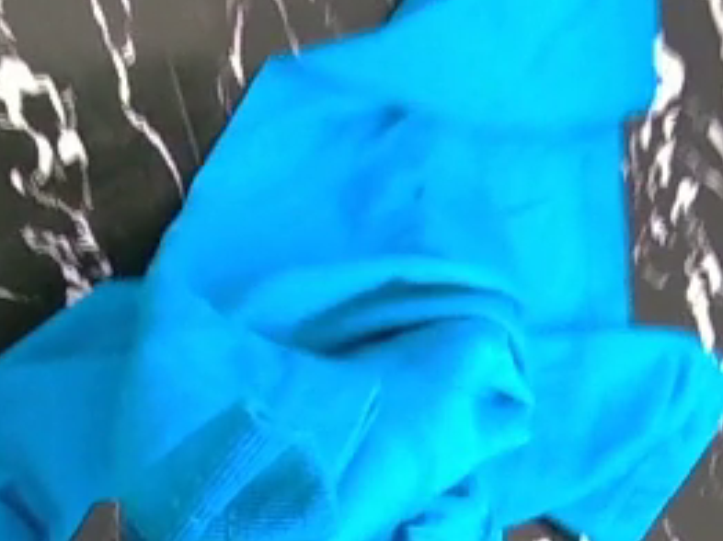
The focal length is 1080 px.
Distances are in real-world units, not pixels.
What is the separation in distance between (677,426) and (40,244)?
281 millimetres

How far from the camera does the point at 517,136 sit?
0.483m

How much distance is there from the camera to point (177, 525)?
0.426 ft

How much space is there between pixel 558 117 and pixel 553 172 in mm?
24

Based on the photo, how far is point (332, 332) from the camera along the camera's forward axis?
1.171 ft

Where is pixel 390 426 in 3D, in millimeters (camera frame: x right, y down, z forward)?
(8, 44, 307)

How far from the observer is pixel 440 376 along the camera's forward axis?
1.078 feet

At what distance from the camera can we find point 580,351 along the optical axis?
1.547 ft

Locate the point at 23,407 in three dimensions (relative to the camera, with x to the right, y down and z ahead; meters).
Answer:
(-0.096, 0.039, 0.296)

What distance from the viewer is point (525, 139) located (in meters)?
0.486

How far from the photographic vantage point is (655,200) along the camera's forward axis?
0.535 meters

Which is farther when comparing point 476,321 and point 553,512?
point 553,512

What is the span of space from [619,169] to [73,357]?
29.6cm

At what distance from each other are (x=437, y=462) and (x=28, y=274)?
155 millimetres

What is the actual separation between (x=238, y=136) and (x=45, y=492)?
0.176 meters

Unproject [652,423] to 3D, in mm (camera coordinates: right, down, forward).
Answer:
(119, 65, 472)

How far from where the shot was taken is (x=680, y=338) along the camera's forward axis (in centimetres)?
49.7

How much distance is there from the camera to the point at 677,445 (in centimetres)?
48.5

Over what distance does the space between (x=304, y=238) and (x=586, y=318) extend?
0.476 feet
